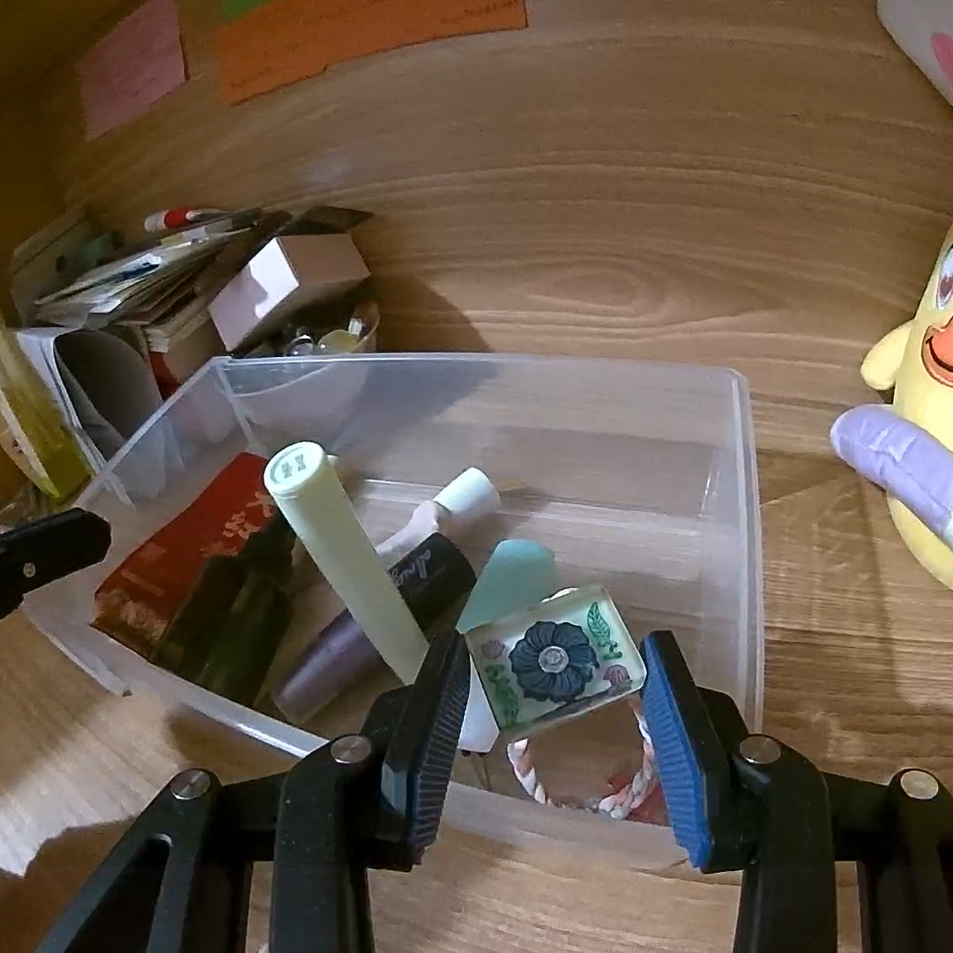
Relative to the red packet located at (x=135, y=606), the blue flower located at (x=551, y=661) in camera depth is closer.
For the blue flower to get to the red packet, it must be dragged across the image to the left.
